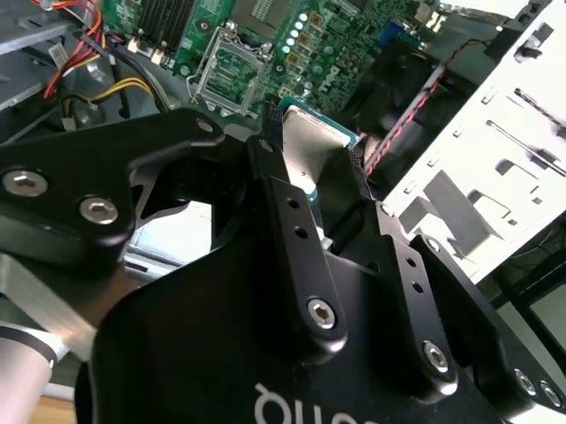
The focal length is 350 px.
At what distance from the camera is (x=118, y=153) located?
82 mm

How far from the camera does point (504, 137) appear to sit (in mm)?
387

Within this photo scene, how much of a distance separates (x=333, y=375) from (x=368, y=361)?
11 millimetres

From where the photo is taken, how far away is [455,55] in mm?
207

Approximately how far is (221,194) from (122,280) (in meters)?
0.05

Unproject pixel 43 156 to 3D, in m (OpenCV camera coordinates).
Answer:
(-0.048, -0.011, 0.070)

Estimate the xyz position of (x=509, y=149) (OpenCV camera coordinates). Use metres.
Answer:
(0.262, -0.070, 0.397)

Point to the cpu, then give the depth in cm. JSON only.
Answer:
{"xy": [306, 133], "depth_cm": 15.2}

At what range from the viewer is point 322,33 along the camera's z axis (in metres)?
0.31

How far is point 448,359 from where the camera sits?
0.07 metres

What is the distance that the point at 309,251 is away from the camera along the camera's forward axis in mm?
81

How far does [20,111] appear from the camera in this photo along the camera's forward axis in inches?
10.74

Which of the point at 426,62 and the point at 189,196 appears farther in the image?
the point at 426,62

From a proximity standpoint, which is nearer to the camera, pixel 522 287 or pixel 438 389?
pixel 438 389

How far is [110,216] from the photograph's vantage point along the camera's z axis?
67mm

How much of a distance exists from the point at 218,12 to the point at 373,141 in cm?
17.4

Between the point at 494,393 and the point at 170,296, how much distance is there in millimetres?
85

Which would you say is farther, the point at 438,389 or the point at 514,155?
the point at 514,155
